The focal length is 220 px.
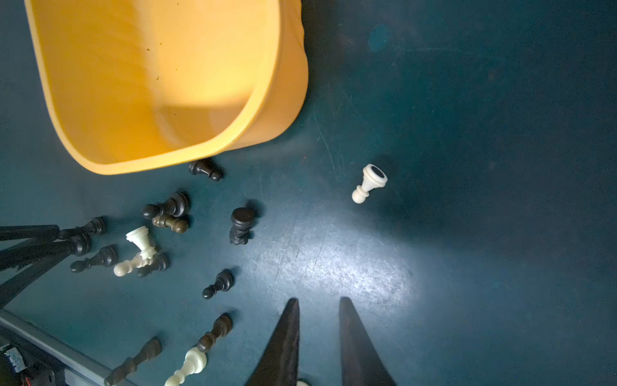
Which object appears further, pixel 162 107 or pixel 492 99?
pixel 162 107

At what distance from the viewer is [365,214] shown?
5.88 inches

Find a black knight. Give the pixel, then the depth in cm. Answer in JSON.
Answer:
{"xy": [240, 225], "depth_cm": 16.5}

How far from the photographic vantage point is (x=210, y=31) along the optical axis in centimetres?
16.9

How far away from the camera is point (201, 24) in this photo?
17.0cm

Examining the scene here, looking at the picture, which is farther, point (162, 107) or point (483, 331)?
point (162, 107)

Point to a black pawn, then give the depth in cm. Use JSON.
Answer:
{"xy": [205, 169], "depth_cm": 17.6}

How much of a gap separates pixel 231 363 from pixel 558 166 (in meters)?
0.28

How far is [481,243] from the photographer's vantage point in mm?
129

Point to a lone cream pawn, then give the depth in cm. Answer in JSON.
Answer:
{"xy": [368, 182], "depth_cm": 13.6}

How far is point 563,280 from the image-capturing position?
0.389ft

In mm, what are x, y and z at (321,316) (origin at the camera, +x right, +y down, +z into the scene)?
(8, 91, 167)

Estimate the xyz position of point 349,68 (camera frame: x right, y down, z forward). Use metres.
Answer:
(0.025, -0.075, 0.143)

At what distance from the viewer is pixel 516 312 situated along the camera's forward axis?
127 millimetres

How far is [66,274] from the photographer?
10.98 inches

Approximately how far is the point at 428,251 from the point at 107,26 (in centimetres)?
27.4

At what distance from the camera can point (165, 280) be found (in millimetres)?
220

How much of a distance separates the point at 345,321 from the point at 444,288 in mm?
94

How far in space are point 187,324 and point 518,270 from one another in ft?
0.90

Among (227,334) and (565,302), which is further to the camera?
(227,334)
